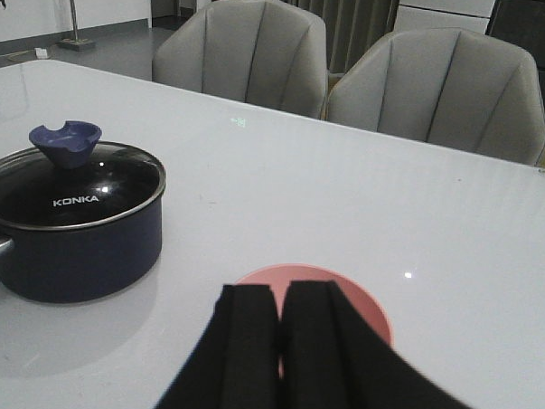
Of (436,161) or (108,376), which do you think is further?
(436,161)

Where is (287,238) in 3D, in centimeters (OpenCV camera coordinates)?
(1.9, 4.1, 53.8)

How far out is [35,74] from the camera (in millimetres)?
981

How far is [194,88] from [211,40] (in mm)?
136

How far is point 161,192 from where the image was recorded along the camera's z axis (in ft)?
1.417

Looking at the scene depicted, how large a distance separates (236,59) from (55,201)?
2.999 ft

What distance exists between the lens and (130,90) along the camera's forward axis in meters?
0.948

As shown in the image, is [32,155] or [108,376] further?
[32,155]

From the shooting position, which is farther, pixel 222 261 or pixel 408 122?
pixel 408 122

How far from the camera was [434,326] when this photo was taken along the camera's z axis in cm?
43.6

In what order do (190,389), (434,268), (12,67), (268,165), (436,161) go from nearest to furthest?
1. (190,389)
2. (434,268)
3. (268,165)
4. (436,161)
5. (12,67)

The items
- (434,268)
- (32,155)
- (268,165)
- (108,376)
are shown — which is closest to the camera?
(108,376)

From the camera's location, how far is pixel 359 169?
2.353 ft

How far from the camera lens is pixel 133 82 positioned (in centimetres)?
99.7

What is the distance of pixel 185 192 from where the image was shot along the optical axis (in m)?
0.612

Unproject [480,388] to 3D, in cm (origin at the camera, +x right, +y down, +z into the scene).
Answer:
(17.5, 15.5, 37.8)

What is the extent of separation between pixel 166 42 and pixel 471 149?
81.9 cm

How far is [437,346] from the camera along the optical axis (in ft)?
1.361

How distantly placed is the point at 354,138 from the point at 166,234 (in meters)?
0.442

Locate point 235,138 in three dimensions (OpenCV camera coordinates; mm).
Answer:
(-66, -116, 784)

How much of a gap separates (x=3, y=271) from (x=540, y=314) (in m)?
0.530

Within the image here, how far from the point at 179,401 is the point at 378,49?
3.650ft

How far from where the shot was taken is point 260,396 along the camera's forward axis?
7.5 cm
